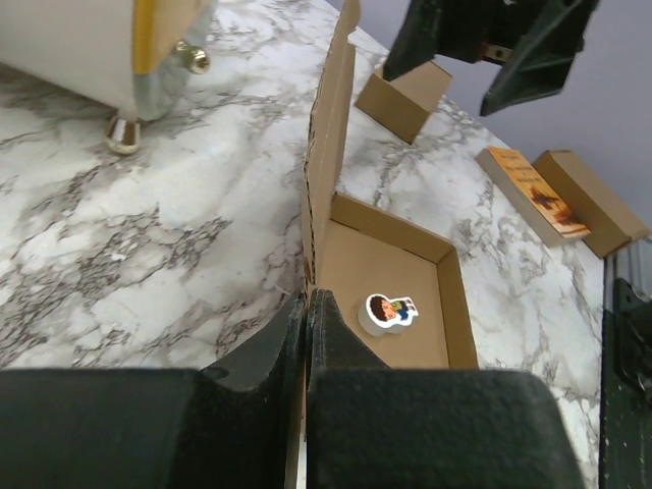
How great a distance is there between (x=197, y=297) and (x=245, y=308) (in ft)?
0.11

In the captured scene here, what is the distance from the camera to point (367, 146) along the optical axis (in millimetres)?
496

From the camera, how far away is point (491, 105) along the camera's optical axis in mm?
265

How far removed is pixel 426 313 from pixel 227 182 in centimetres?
21.3

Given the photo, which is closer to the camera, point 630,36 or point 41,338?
point 41,338

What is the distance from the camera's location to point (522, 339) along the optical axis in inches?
15.88

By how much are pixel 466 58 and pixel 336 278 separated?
8.60 inches

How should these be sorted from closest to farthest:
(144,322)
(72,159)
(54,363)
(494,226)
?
1. (54,363)
2. (144,322)
3. (72,159)
4. (494,226)

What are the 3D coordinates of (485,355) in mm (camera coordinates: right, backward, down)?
(144, -367, 97)

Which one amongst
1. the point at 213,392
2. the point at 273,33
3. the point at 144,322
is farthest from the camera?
the point at 273,33

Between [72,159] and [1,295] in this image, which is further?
[72,159]

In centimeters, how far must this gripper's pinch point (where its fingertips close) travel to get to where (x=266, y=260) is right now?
17.8

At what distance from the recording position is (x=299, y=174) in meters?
0.40

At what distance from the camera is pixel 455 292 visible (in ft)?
1.20

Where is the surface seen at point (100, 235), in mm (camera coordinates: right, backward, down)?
(-157, -271, -10)

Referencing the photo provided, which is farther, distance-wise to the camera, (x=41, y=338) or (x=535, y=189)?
(x=535, y=189)

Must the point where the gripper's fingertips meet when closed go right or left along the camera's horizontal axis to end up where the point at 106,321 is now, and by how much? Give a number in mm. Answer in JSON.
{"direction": "left", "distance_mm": 128}

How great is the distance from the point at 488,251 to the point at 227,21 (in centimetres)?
45.2

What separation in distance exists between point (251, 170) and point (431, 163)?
27.3cm

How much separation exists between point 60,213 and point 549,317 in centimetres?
47.8

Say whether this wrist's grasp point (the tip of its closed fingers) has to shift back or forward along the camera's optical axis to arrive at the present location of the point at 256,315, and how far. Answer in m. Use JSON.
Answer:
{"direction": "forward", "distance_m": 0.139}

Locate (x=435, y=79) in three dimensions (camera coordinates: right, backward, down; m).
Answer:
(0.159, -0.596, -0.255)

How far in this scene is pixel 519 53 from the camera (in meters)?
0.26

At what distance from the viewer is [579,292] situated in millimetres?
510

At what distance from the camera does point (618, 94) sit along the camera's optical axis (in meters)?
0.63

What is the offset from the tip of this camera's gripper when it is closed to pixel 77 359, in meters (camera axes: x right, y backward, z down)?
(-0.134, -0.073, 0.043)

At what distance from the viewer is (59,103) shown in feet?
1.06
